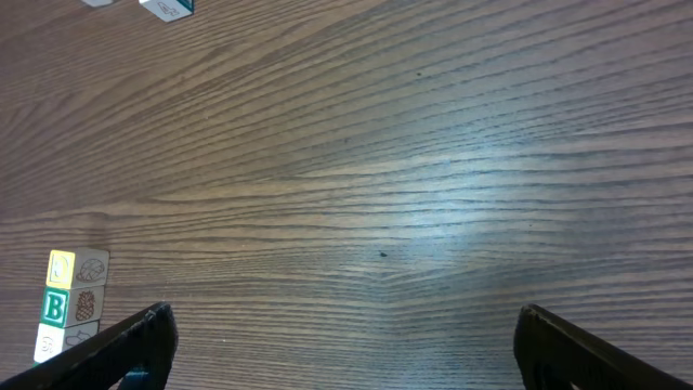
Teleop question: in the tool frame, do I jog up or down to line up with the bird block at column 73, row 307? down
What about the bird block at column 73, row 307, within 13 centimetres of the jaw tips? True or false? false
